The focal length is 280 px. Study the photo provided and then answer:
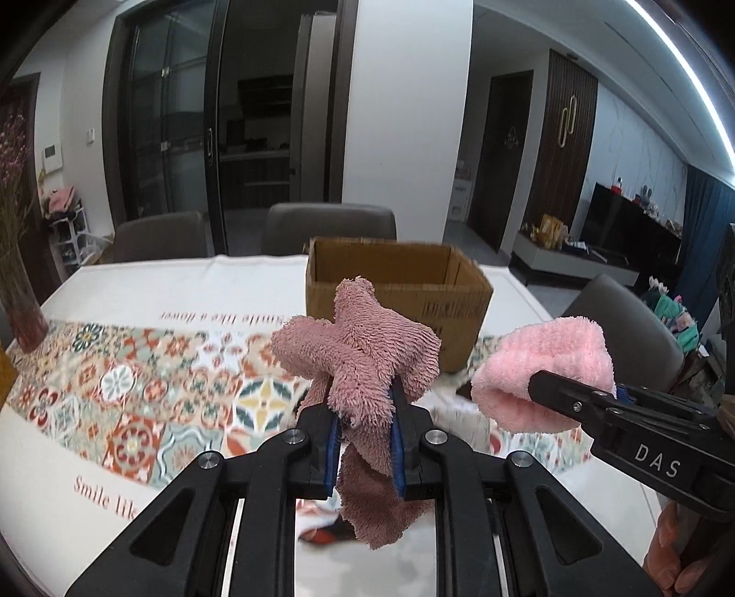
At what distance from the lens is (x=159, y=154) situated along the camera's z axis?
117.2cm

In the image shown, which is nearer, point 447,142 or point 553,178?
point 447,142

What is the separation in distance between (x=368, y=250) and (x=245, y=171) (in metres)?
3.274

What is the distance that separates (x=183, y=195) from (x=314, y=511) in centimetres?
181.9

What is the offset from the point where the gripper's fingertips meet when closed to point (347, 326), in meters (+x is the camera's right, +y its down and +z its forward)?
(-0.008, -0.028, 0.003)

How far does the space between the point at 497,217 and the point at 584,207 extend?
1032 millimetres

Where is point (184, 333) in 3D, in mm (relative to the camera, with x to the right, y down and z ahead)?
(-326, 38, 437)

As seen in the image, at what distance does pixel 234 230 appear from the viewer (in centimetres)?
264.5

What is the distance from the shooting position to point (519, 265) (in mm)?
2380

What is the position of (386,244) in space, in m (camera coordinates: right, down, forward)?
(0.034, -0.106, 0.433)

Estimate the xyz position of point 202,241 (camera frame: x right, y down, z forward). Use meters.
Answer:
(-0.460, -0.203, 0.694)

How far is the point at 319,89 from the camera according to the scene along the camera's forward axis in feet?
3.770

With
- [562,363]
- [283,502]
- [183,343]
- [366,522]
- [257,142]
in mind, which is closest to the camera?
[283,502]

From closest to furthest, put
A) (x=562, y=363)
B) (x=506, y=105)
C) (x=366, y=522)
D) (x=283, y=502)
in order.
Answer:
(x=283, y=502)
(x=366, y=522)
(x=562, y=363)
(x=506, y=105)

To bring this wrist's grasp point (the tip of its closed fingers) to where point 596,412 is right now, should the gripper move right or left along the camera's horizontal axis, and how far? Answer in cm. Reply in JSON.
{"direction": "right", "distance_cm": 9.5}

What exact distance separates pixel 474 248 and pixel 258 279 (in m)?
2.745

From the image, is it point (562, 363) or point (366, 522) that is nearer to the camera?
point (366, 522)

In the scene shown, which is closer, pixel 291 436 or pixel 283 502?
pixel 283 502

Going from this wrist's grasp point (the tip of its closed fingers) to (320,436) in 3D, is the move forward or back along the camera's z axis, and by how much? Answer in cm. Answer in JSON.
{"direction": "back", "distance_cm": 5.2}

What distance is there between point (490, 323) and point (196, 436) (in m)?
0.546

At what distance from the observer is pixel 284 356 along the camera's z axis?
0.137m

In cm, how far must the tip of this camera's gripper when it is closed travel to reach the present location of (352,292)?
5.1

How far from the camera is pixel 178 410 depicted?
0.312 metres

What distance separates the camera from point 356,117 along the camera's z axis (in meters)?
1.144

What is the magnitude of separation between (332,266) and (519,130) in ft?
9.696

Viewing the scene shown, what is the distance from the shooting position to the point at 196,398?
33.5cm

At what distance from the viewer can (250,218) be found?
2958mm
